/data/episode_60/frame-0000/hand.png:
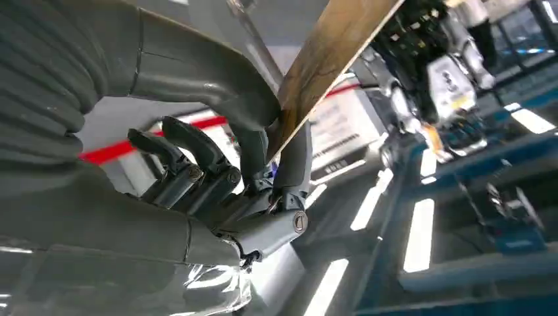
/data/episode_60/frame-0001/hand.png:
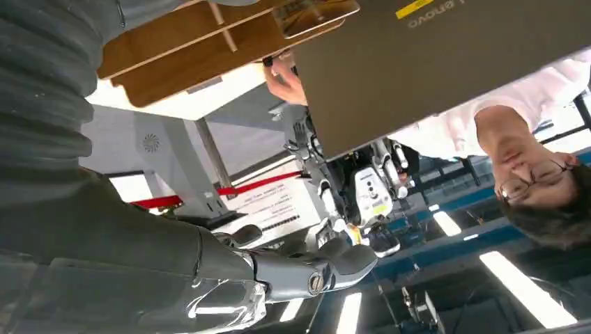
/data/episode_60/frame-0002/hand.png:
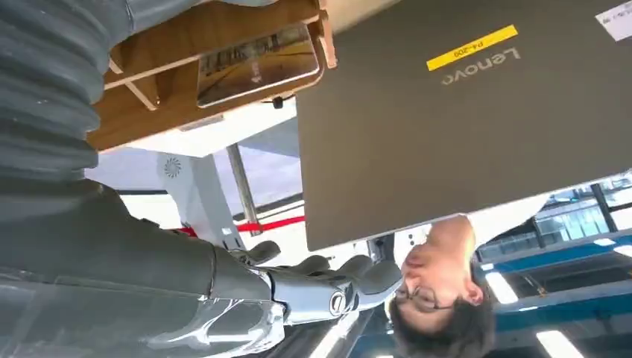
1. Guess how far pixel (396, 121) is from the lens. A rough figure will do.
0.3 m
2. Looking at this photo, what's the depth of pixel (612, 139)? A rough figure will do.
0.2 m
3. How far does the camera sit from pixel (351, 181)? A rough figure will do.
0.3 m
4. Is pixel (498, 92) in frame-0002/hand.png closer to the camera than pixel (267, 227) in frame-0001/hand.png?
yes
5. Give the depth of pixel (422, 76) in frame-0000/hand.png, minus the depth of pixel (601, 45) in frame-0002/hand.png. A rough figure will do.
1.6 m
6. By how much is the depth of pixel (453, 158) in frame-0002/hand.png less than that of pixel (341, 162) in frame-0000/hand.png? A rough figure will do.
7.8 m
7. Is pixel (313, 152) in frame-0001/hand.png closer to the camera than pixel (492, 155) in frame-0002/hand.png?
no
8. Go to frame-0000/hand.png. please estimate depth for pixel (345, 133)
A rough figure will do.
7.8 m
